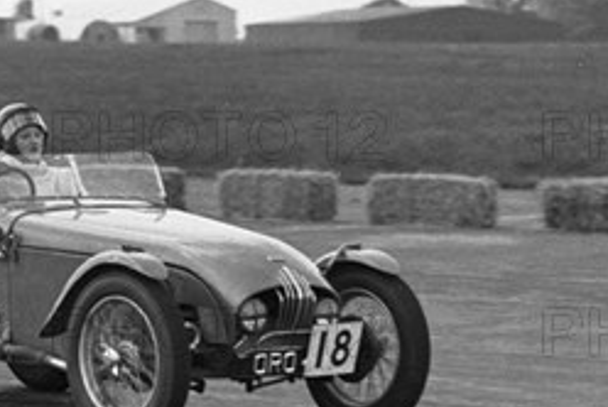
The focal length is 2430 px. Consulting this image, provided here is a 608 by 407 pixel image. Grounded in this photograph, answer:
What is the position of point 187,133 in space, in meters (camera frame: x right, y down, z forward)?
(-2.27, -1.36, 47.37)

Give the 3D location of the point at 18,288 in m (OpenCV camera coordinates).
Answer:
(-1.38, 0.41, 11.77)

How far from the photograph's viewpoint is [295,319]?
11.1 m

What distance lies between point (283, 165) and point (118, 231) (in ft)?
111

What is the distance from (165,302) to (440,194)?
1981 centimetres

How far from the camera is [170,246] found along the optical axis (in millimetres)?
11231

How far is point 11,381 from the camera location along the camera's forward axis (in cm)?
1330

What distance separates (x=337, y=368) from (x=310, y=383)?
1.48 feet

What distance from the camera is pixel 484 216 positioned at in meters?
30.2

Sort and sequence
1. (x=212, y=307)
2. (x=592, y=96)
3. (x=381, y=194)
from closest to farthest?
(x=212, y=307), (x=381, y=194), (x=592, y=96)

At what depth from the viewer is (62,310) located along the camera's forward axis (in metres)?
11.3

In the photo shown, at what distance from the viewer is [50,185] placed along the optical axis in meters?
12.2

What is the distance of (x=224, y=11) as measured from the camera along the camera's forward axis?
77.9 m

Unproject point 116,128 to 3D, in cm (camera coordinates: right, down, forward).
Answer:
(-359, -143, 4661)

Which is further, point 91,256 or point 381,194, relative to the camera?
point 381,194

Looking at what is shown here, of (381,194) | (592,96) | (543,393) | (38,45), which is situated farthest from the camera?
(38,45)

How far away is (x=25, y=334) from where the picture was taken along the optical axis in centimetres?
1173

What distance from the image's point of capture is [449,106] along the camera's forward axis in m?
50.1

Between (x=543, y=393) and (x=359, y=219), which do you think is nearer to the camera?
(x=543, y=393)

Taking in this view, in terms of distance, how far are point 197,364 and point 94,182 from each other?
1.62 m

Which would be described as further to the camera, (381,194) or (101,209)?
(381,194)

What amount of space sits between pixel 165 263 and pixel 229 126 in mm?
37700

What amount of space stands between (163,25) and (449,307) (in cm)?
5922
